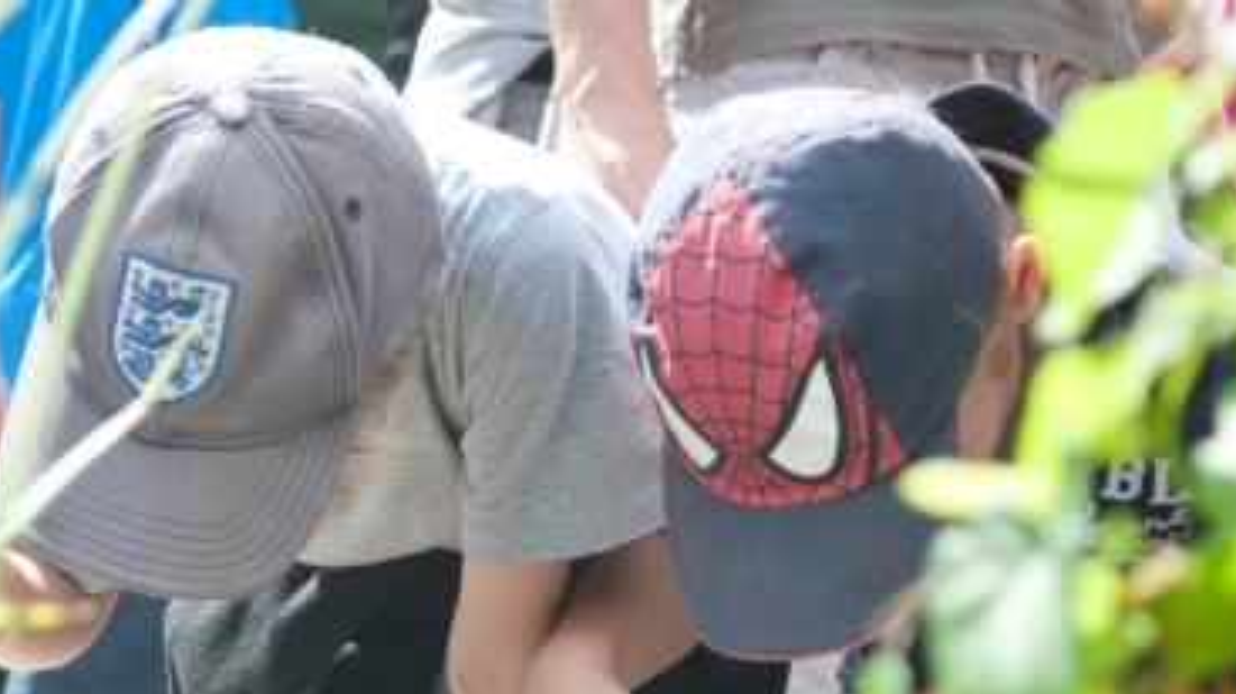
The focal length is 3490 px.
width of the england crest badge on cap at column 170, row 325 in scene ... 0.05 m
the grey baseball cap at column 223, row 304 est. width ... 0.15 m
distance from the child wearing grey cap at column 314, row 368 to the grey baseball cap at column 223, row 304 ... 0.05 m
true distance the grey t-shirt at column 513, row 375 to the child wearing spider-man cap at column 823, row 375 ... 0.19 m
